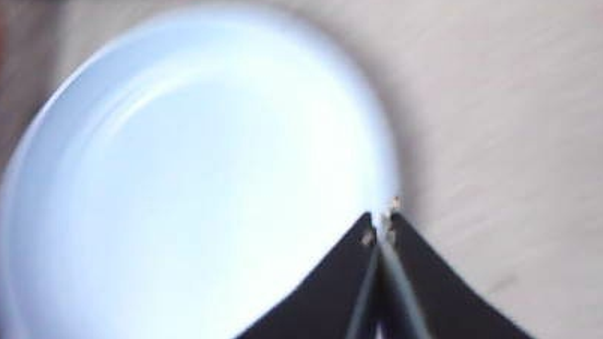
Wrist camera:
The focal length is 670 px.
the plate at (191, 182) z-depth = 347 mm
the plate at (191, 182) lateral offset from jaws = 98 mm left
